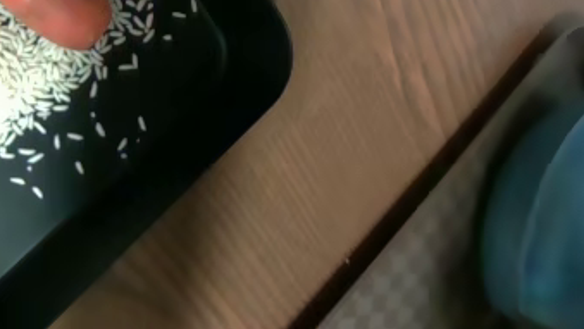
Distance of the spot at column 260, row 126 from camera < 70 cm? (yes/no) yes
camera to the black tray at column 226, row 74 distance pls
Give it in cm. Depth: 26.2 cm.
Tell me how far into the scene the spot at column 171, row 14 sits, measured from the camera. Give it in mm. The spot at column 171, row 14 sits about 242 mm away.
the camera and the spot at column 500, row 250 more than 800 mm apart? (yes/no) no
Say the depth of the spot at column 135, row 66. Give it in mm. The camera is 237 mm from the spot at column 135, row 66.
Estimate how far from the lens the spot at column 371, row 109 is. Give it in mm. 331 mm, roughly.
